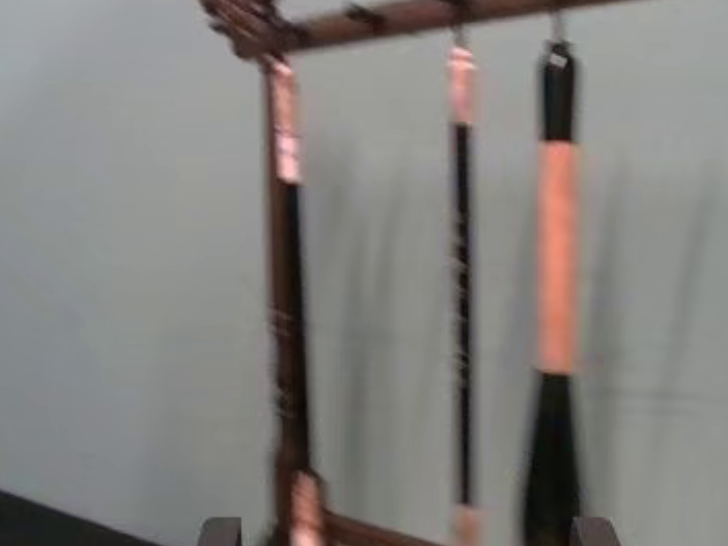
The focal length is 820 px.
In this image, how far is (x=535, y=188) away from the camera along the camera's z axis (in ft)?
1.429

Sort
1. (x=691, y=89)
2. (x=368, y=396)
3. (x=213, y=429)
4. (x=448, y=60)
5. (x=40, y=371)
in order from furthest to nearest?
(x=40, y=371) > (x=213, y=429) > (x=368, y=396) > (x=448, y=60) > (x=691, y=89)

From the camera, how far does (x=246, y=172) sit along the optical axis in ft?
1.867

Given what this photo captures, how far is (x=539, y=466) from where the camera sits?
318mm

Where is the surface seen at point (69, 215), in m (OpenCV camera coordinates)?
(-0.251, -0.049, 0.693)

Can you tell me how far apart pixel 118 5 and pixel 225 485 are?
37.6cm

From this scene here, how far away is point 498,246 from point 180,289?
10.82 inches

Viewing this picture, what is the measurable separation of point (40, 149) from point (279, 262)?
39.0cm

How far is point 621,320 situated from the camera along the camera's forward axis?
414 mm

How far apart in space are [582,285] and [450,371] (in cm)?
9.9

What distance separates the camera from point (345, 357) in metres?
0.532

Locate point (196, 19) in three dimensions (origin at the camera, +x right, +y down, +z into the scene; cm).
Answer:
(-11.8, -18.0, 57.7)

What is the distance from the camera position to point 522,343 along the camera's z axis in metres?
0.450

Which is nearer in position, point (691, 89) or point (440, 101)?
point (691, 89)

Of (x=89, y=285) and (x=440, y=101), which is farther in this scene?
(x=89, y=285)

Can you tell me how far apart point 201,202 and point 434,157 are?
0.205 m

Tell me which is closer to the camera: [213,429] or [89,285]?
[213,429]

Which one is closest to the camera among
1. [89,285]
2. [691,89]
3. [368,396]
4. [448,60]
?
[691,89]

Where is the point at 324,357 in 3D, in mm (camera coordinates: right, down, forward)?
(-26, 57, 544)

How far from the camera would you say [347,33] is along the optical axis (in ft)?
1.226

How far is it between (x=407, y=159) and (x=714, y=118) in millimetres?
175

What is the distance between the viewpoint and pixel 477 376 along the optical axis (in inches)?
18.52

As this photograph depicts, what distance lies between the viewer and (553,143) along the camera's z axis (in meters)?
0.302
